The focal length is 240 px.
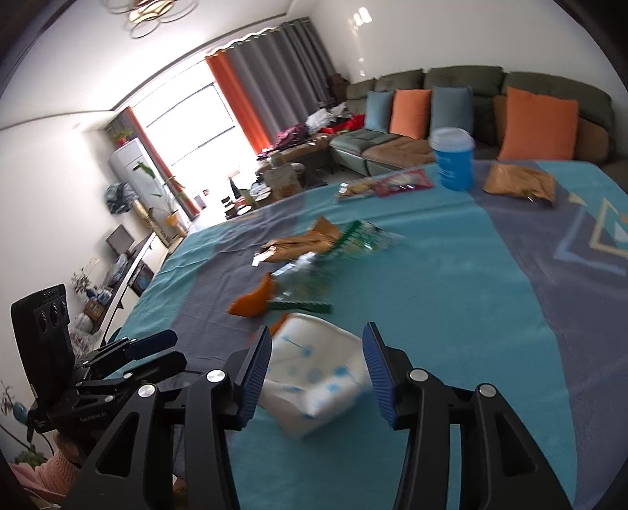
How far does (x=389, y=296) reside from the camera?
195 millimetres

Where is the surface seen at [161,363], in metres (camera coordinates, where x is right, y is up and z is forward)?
(-0.110, -0.065, 0.137)

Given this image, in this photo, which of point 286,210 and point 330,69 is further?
point 330,69

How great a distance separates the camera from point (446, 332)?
5.94 inches

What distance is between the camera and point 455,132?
0.223 meters

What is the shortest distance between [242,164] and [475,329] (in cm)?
424.3

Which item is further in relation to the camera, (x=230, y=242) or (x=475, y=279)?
(x=230, y=242)

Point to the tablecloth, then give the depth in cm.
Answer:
[451, 275], 18.2 cm

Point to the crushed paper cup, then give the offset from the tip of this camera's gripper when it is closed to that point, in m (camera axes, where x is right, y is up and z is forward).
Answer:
(314, 377), offset (-0.002, -0.031, 0.014)

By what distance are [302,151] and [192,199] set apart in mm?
2272

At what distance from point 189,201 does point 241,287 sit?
373.5 cm

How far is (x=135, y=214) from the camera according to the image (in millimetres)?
2625

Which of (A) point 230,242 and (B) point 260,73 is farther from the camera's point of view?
(B) point 260,73

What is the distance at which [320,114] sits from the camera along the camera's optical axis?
8.260ft

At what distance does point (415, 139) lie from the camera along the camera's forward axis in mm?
1366

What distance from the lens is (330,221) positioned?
12.48 inches

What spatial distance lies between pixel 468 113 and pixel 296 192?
106.3cm

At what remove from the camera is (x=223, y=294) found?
0.959 feet

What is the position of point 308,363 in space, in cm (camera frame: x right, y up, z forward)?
(-0.5, -6.0, 15.1)
